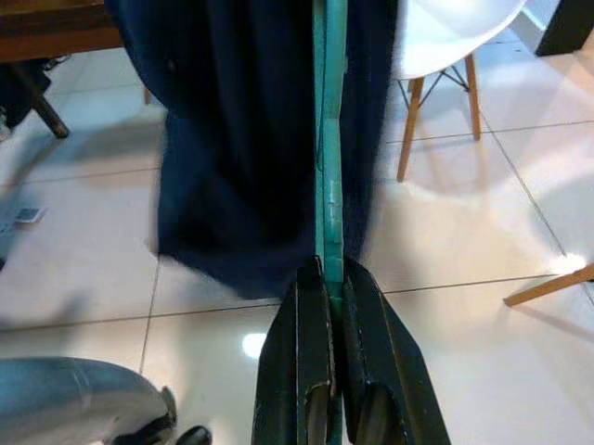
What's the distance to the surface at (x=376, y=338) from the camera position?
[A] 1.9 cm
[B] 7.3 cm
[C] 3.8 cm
B
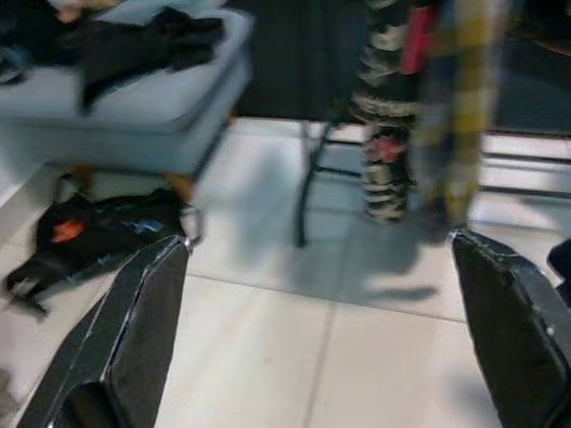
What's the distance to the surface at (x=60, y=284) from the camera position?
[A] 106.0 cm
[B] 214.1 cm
A
